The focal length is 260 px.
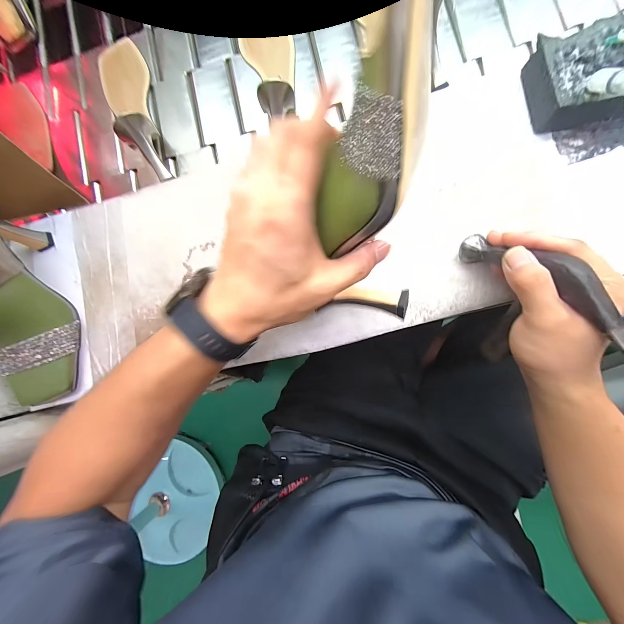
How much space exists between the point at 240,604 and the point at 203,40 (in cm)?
66.2

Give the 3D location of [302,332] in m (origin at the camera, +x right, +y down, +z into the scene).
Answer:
(-0.012, 0.023, 0.306)

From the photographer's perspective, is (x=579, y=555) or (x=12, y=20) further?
(x=12, y=20)

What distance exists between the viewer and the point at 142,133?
1.160 ft

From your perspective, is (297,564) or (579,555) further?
(579,555)

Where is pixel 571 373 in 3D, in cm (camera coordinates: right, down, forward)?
(20.8, 5.0, 21.1)

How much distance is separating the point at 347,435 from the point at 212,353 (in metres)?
0.257

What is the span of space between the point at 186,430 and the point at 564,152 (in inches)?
48.64

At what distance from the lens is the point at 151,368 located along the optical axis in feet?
0.611

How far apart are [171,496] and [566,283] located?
1296mm

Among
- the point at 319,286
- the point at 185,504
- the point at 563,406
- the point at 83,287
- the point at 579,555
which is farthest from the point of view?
the point at 185,504

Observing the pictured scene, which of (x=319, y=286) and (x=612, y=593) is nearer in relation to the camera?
(x=319, y=286)

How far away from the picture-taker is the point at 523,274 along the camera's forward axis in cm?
20.4

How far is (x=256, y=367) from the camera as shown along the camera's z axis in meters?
0.756

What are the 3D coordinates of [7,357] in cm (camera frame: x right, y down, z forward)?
(-33.2, 4.9, 28.7)

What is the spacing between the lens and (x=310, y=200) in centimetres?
16.0

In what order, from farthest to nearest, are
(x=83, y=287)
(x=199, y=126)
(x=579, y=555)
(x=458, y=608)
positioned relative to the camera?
(x=199, y=126) > (x=83, y=287) > (x=579, y=555) > (x=458, y=608)

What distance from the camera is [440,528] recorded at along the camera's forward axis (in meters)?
0.263

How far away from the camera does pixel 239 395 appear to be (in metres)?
1.116

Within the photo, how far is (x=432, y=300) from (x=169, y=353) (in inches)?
10.10

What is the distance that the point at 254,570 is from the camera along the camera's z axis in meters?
0.183

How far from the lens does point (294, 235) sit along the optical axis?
159mm

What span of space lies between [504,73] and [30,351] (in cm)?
65.9
